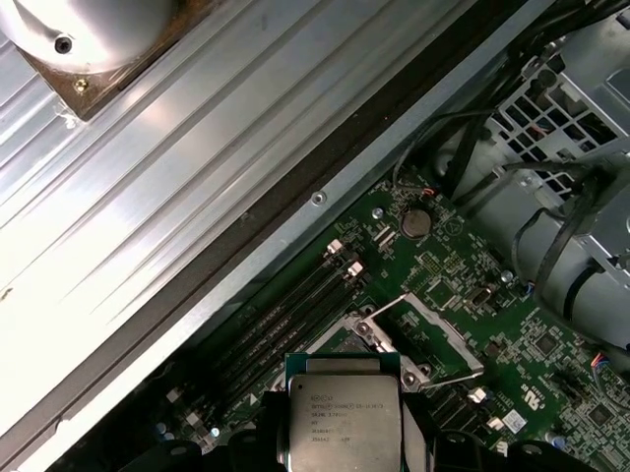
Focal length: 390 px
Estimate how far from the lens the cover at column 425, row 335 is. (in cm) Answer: Close to 27 centimeters.
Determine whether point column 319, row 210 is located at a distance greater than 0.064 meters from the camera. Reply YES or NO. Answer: YES
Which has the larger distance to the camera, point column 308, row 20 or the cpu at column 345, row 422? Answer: The more distant is point column 308, row 20.
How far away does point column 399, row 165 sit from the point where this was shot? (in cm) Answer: Maybe 25 centimeters.
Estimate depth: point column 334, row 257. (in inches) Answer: Maybe 11 inches.
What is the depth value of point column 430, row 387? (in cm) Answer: Its depth is about 27 centimeters.
